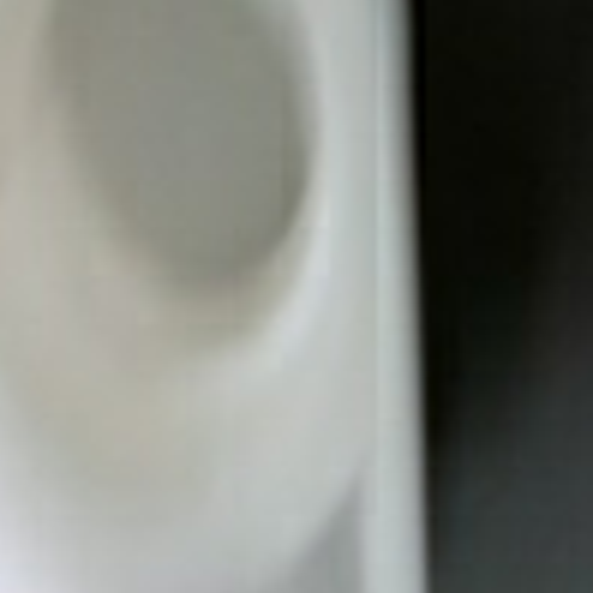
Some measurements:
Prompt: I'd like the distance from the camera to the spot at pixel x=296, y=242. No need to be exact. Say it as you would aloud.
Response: Eleven centimetres.

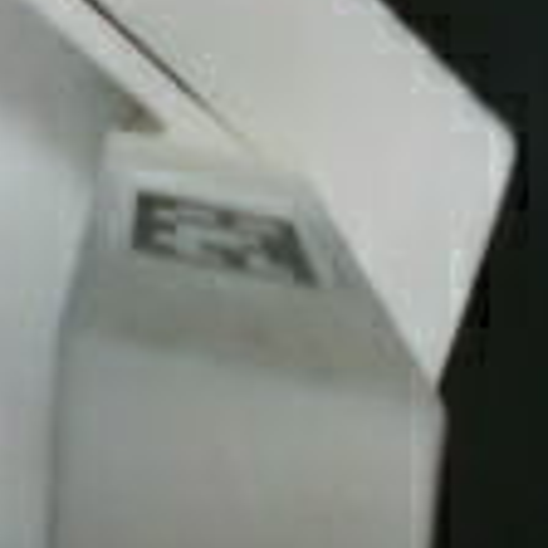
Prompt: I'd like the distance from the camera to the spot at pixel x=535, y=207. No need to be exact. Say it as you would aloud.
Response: Sixteen centimetres.

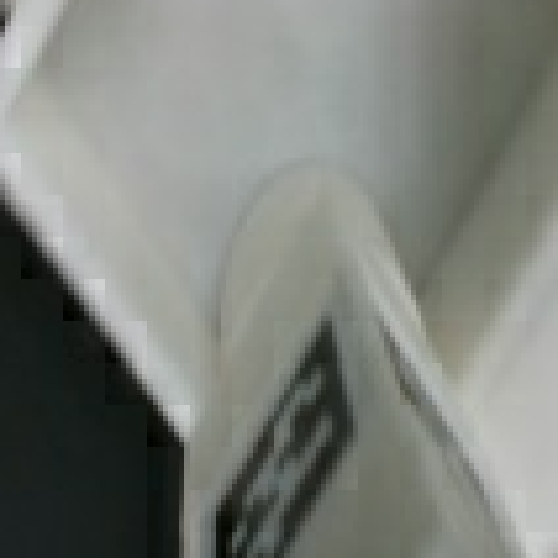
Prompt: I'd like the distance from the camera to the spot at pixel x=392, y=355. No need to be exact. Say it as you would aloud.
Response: Nine centimetres.

